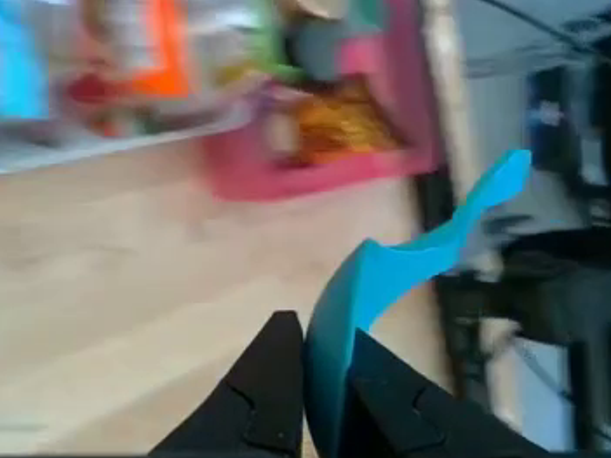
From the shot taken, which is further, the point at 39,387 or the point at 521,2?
the point at 521,2

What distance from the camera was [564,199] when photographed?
3.17 m

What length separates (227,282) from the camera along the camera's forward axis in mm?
450

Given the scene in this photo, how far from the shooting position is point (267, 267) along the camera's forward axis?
0.48 meters

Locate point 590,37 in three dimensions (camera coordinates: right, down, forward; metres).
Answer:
(0.461, -0.312, 0.966)

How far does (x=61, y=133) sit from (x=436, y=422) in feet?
0.93

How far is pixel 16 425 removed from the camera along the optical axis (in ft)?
1.04

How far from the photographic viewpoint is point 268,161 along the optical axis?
428 millimetres

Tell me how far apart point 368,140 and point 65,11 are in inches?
10.28

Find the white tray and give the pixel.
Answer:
(61, 129)

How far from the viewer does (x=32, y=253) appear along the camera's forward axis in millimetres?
333

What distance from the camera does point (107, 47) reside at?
0.26m

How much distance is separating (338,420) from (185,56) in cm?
23.6

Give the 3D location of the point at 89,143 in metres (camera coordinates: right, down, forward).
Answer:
(-0.125, -0.049, 0.314)

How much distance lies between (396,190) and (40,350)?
0.43 m

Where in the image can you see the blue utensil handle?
(383, 300)

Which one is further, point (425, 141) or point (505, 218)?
point (505, 218)

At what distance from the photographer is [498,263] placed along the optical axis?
0.76m

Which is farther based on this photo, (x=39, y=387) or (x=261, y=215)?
(x=261, y=215)
